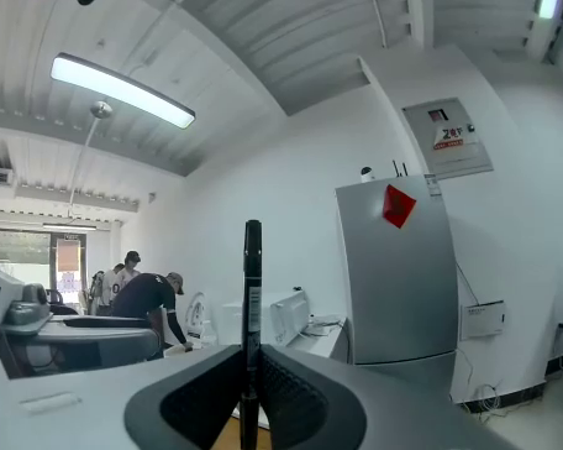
The spot at pixel <133, 237> to the marker at <252, 310>, how far?
14.3 feet

Looking at this photo, what's the depth of the spot at pixel <372, 118>?
4.7 feet

Would the marker at <252, 310> be farther from the viewpoint than the spot at pixel <226, 148>? Return a boolean.
false

